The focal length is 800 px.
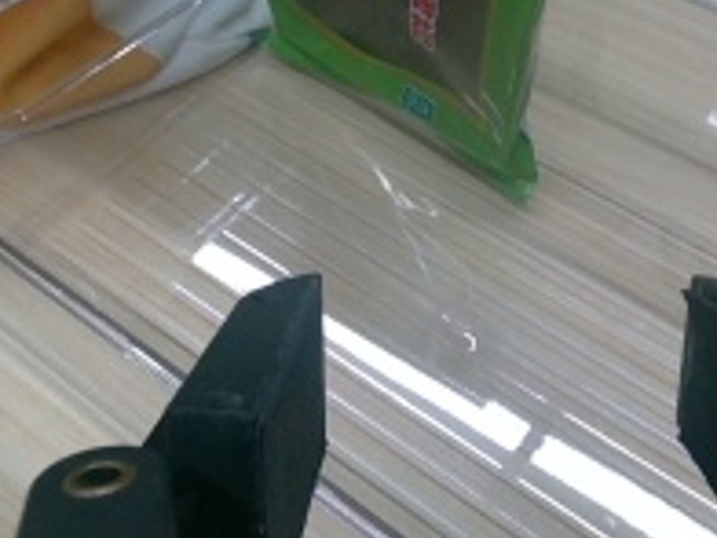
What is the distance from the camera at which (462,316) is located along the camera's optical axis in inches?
9.05

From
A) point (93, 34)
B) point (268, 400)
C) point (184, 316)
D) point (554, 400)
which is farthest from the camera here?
point (93, 34)

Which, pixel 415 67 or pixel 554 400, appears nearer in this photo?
pixel 554 400

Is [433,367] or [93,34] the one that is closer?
[433,367]

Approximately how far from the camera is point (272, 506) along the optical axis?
2.96 inches

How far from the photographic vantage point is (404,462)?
0.204m

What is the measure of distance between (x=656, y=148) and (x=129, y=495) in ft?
0.793

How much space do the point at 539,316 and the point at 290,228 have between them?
0.082 meters

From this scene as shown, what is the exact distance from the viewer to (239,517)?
74 millimetres

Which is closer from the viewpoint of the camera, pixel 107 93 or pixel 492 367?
pixel 492 367

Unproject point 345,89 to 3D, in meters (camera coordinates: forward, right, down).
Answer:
(0.287, -0.004, -0.064)

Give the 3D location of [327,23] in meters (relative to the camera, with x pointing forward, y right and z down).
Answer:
(0.258, -0.009, -0.078)

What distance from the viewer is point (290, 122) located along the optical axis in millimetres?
279

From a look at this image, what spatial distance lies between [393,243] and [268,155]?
0.056m

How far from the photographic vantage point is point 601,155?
0.872 feet

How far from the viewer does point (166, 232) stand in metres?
0.252

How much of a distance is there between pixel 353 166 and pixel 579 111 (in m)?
0.084

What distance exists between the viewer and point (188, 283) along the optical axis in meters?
0.240

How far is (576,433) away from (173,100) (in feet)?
0.586

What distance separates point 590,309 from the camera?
0.230m

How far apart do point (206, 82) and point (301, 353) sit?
0.222 meters

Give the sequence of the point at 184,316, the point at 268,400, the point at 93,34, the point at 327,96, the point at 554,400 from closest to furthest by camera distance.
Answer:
the point at 268,400
the point at 554,400
the point at 184,316
the point at 93,34
the point at 327,96

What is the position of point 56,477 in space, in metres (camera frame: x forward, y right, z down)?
(0.070, -0.026, 0.018)
